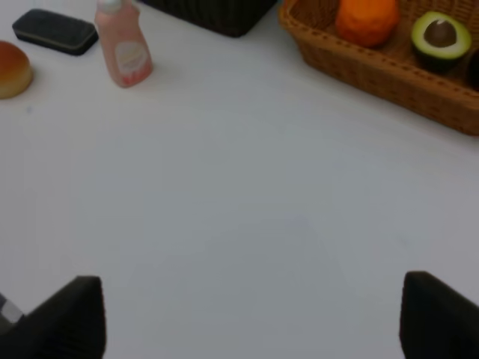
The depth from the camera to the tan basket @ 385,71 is 453 millimeters.
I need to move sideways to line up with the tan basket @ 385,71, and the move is 143 millimeters to the right.
